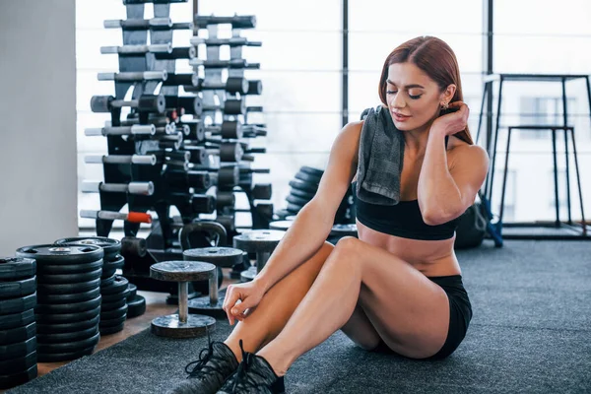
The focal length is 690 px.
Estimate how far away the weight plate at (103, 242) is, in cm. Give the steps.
Edges: (56, 240), (119, 255)
True size: about 23.7 cm
Apparent size = sqrt((119 - 56)^2 + (255 - 240)^2) = 65 px
Depth = focal length * true size / apparent size = 690 * 23.7 / 65 = 251.6 cm
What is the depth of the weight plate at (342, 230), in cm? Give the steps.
Edges: (331, 230), (357, 230)
True size: about 12.9 cm
Apparent size = 357 - 331 = 26 px
Depth = focal length * true size / apparent size = 690 * 12.9 / 26 = 342.3 cm
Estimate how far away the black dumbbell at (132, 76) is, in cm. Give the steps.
Edges: (97, 77), (167, 75)
True size: about 32.8 cm
Apparent size = sqrt((167 - 97)^2 + (77 - 75)^2) = 70 px
Depth = focal length * true size / apparent size = 690 * 32.8 / 70 = 323.3 cm
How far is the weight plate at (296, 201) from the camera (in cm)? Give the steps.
Edges: (285, 197), (308, 202)
True size: about 14.7 cm
Apparent size = sqrt((308 - 285)^2 + (202 - 197)^2) = 24 px
Depth = focal length * true size / apparent size = 690 * 14.7 / 24 = 422.6 cm
